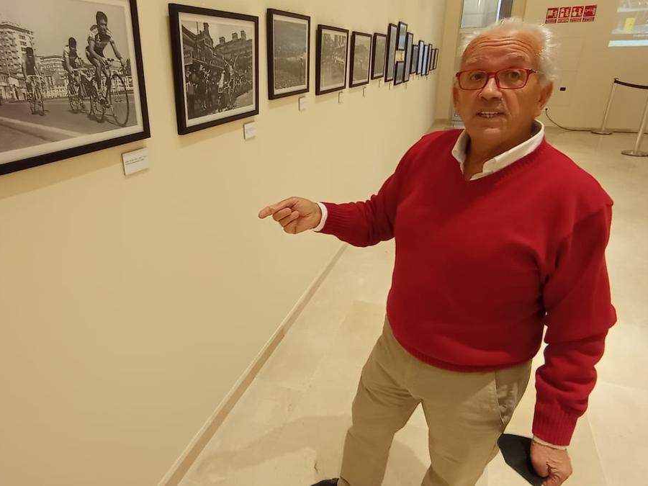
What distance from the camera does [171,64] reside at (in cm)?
133

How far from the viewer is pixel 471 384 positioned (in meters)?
1.18

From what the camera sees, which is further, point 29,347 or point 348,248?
point 348,248

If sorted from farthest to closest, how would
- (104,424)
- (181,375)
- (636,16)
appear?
1. (636,16)
2. (181,375)
3. (104,424)

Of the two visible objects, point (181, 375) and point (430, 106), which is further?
point (430, 106)

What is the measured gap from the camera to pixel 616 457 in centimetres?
203

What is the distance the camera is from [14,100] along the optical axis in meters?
0.83

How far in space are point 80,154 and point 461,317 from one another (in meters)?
1.06

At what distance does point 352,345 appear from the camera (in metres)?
2.66

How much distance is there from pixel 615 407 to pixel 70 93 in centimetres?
275

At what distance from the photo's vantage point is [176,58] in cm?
132

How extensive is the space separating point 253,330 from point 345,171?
1.78 meters

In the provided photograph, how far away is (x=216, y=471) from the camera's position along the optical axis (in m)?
1.82

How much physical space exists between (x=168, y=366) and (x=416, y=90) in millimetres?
6516

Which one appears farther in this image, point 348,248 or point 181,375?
point 348,248

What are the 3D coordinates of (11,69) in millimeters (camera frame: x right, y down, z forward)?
(-646, -359, 822)

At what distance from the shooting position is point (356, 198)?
13.3 feet

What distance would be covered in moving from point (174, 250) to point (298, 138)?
1.22 meters

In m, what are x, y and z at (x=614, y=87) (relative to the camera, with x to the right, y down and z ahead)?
(5.84, -3.15, 9.15)

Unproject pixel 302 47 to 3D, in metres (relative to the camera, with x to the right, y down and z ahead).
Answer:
(-0.12, -1.05, 2.29)

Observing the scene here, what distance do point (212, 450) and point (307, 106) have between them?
1917mm

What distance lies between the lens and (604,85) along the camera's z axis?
9475 mm

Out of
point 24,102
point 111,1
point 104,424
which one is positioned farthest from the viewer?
point 104,424
